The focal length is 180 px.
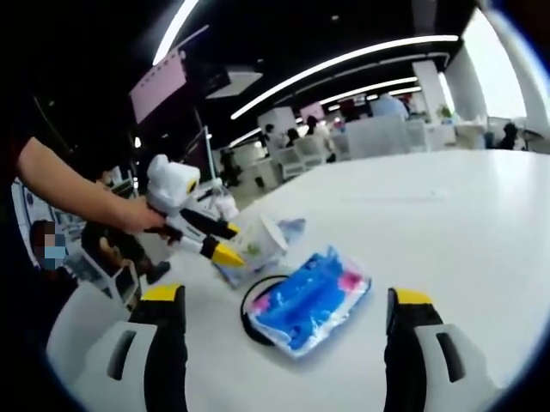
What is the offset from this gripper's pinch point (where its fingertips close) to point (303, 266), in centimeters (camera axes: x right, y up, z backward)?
(1.8, -2.9, -12.8)

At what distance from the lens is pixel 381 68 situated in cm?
353.6

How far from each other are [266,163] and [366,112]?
9.016 feet

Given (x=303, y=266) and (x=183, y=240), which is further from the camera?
(x=303, y=266)

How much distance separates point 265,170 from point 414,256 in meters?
4.63

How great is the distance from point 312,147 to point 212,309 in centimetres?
264.6

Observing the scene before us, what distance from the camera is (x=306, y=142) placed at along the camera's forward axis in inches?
103.75

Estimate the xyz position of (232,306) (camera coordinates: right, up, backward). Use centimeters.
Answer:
(-8.2, -15.9, -25.5)

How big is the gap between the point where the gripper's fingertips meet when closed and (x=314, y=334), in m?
0.07

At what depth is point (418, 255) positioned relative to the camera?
21.4 centimetres

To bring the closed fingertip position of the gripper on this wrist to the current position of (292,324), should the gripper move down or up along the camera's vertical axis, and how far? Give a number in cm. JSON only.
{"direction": "down", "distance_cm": 6.8}

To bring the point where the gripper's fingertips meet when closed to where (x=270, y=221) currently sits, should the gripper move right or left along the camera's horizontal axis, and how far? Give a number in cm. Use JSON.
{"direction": "left", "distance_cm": 3.1}

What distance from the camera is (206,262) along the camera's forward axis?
0.43 meters

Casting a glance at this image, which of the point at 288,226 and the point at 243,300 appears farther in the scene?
the point at 288,226

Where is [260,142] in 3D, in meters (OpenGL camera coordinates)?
(-0.652, 1.894, -4.966)

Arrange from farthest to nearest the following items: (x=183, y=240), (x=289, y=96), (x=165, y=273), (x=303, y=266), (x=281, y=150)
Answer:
1. (x=289, y=96)
2. (x=281, y=150)
3. (x=165, y=273)
4. (x=303, y=266)
5. (x=183, y=240)

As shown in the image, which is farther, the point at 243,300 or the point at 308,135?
the point at 308,135

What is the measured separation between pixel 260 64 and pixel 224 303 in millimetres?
3647

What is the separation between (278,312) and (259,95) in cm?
499.4

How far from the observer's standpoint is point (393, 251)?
0.25 meters

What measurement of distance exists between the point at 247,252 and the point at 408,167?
66.3 cm

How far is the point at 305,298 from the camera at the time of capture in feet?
0.60

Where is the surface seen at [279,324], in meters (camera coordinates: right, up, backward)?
(-0.004, -0.120, -0.161)

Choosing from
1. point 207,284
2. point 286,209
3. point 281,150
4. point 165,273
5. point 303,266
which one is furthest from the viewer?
point 281,150

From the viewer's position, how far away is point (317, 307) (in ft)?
0.58

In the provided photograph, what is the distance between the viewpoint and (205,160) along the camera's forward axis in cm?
68.0

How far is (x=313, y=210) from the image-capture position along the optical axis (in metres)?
0.52
